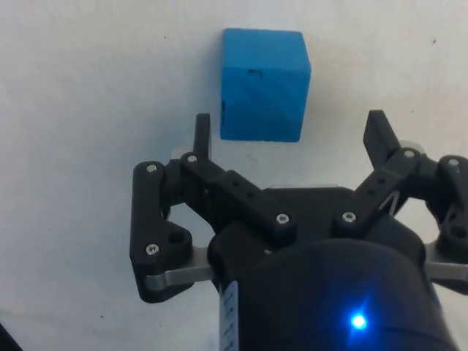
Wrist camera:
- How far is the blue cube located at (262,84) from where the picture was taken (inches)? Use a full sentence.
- The blue cube located at (262,84) has a depth from the camera of 9.7 in.
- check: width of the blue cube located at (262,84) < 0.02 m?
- no
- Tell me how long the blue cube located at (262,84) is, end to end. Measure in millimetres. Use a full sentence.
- Taking its longest dimension, the blue cube located at (262,84) measures about 68 mm.
